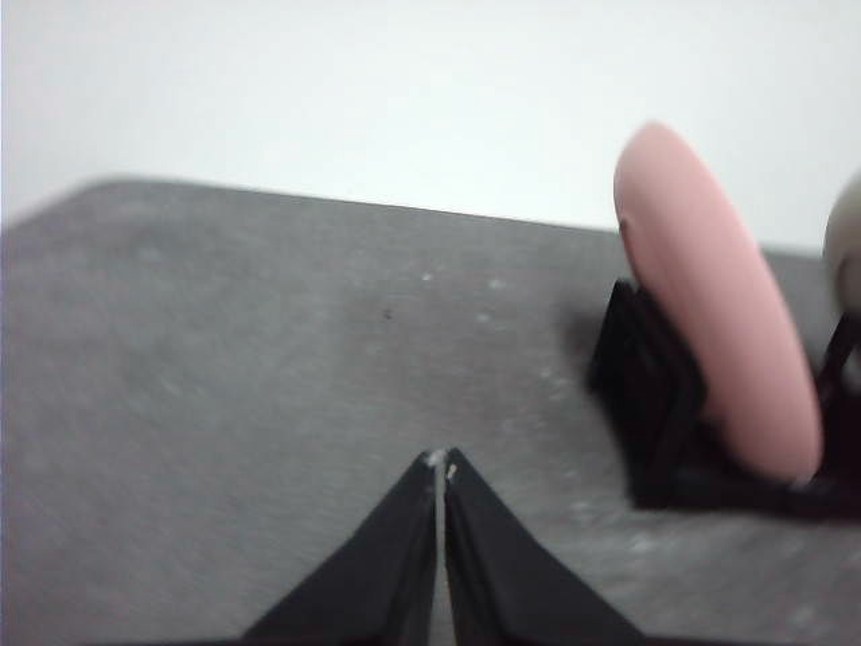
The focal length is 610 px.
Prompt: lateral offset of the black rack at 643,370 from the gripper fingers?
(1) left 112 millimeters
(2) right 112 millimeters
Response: (2)

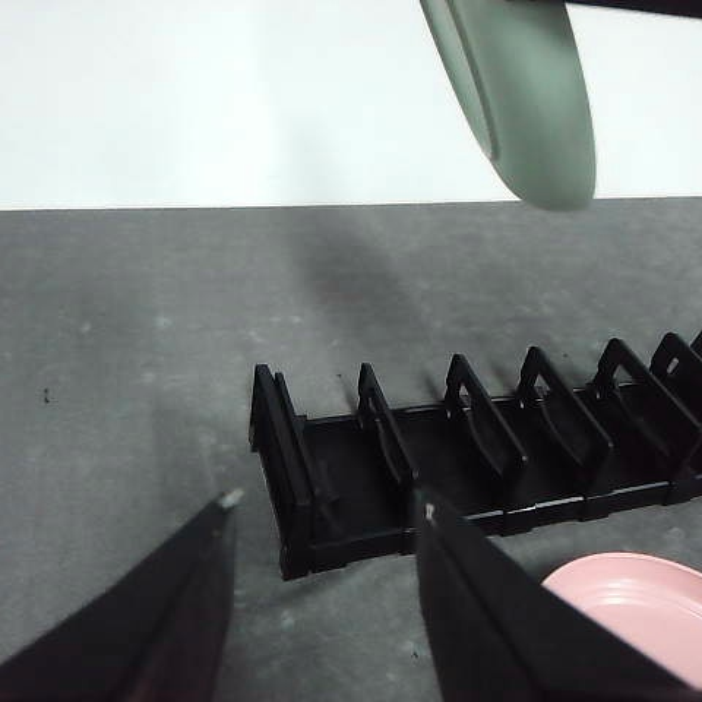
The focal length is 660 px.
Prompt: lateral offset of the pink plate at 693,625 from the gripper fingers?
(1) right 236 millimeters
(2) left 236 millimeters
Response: (1)

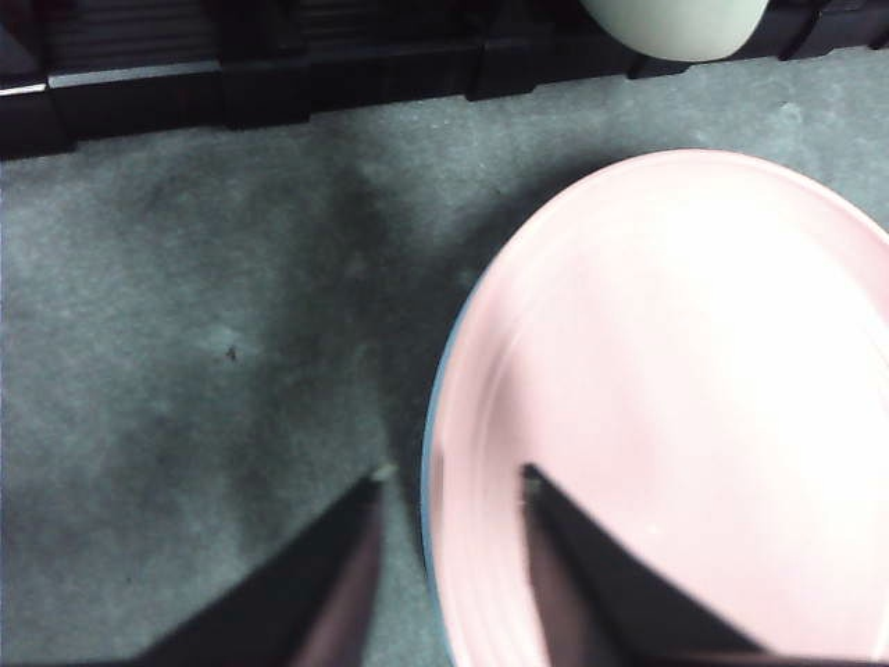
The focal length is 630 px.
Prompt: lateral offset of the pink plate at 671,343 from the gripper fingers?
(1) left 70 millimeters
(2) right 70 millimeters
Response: (2)

